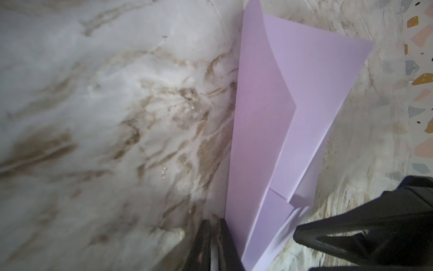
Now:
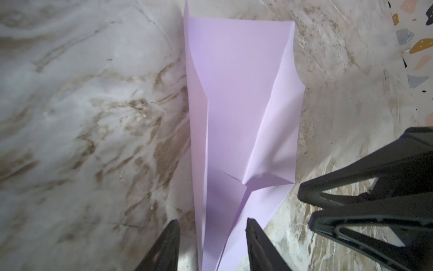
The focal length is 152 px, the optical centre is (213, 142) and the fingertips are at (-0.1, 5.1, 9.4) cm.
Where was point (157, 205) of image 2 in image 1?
[195, 209]
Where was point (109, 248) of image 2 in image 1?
[143, 253]
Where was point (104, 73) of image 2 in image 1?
[157, 51]
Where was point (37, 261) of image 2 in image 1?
[65, 264]
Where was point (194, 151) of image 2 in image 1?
[239, 156]
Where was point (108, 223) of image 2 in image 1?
[145, 225]
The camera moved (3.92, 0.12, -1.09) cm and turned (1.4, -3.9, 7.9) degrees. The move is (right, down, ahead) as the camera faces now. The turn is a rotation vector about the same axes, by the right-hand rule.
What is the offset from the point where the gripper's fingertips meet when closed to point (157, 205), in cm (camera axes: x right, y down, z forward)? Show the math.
In image 1: (195, 209)
Lens distortion: small
Without the rotation = (195, 209) rotated by (-1.4, 3.9, -7.9) degrees = (215, 214)
Parallax in x = 215 - 157 = 58 px
Pixels from centre = 215 - 213 = 2 px
Depth = (focal length · move right - pixels from centre · move ahead) / parallax = (152 · 3.92 - 2 · (-1.09)) / 58 = (595.84 - (-2.18)) / 58 = 598.02 / 58 = 10.3 cm
Right of the camera ≈ -3.8 cm
Down from the camera ≈ 4.0 cm
From the fingertips = (right, down, depth) - fingertips = (-3.8, 4.0, 10.3) - (-0.1, 5.1, 9.4) = (-3.7, -1.1, 0.9) cm
Between the fingers? maybe
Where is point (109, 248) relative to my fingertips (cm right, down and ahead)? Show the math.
In image 1: (143, 253)
Lens distortion: small
Without the rotation = (143, 253) rotated by (-1.4, 3.9, -7.9) degrees = (170, 264)
Parallax in x = 170 - 109 = 61 px
Pixels from centre = 170 - 213 = -43 px
Depth = (focal length · move right - pixels from centre · move ahead) / parallax = (152 · 3.92 - (-43) · (-1.09)) / 61 = (595.84 - 46.87) / 61 = 548.97 / 61 = 9.0 cm
Right of the camera ≈ -6.2 cm
Down from the camera ≈ 5.8 cm
From the fingertips = (right, down, depth) - fingertips = (-6.2, 5.8, 9.0) - (-0.1, 5.1, 9.4) = (-6.1, 0.7, -0.4) cm
Between the fingers? no
